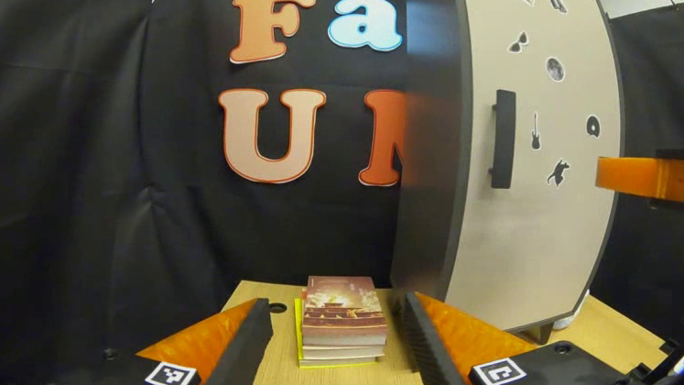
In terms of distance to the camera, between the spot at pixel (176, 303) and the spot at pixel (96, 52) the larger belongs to the spot at pixel (176, 303).
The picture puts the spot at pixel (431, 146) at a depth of 51cm.
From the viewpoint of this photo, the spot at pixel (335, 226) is 91cm away.
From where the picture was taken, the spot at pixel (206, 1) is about 76cm away.
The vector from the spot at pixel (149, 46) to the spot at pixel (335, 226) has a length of 96cm.
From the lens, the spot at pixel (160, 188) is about 82cm away.
